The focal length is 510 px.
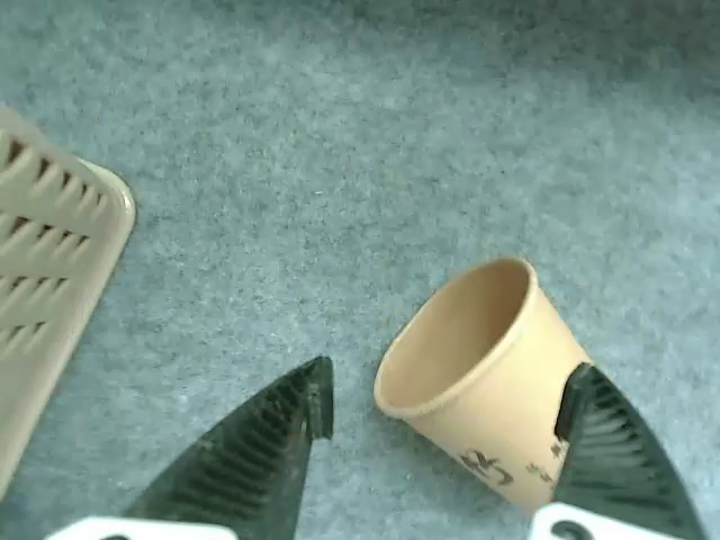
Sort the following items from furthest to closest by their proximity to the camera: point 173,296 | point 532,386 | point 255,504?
point 173,296 → point 532,386 → point 255,504

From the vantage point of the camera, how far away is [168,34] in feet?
0.744

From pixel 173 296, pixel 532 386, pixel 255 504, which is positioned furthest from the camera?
pixel 173 296

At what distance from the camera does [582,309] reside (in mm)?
240

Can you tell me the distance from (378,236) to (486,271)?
5.2 cm

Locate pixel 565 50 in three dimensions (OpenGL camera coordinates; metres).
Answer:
(0.093, 0.108, -0.248)

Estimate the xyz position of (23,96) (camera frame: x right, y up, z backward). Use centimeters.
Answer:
(-15.0, 7.5, -21.7)

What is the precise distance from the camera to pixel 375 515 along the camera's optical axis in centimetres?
22.2

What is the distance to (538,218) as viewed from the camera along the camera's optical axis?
9.47 inches

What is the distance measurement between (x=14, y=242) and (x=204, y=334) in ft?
0.274

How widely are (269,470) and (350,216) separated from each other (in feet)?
0.502

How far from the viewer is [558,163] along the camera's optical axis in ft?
0.800

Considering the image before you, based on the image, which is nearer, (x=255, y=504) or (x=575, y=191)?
(x=255, y=504)

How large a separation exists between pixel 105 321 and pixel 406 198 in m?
0.141

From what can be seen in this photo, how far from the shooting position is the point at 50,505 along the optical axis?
8.10 inches

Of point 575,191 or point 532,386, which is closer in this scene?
point 532,386

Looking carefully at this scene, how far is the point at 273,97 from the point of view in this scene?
0.230 metres

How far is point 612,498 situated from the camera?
0.080 m

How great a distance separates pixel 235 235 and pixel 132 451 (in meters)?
0.100

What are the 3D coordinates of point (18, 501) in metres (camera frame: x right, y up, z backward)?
(-0.144, -0.094, -0.204)

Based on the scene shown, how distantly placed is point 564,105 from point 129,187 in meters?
0.204

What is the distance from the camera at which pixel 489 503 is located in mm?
229

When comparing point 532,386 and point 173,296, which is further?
point 173,296
